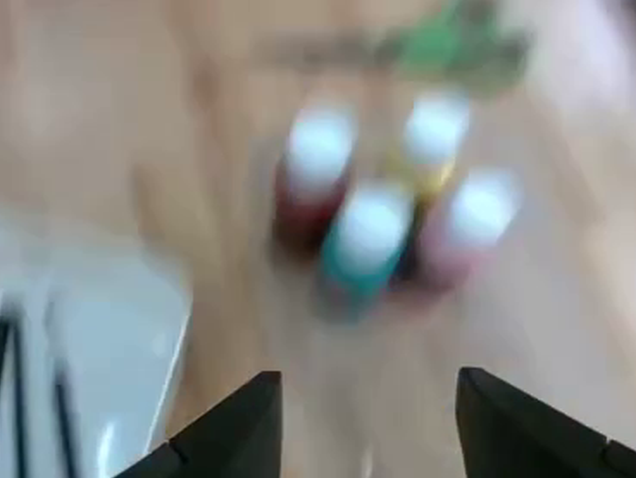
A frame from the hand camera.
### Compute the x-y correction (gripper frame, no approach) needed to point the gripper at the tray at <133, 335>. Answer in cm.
left: 11.7 cm, then down: 6.8 cm

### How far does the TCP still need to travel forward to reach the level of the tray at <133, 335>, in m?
roughly 0.185 m

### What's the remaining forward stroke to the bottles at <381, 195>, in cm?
roughly 14.4 cm

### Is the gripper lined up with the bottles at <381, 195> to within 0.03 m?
yes

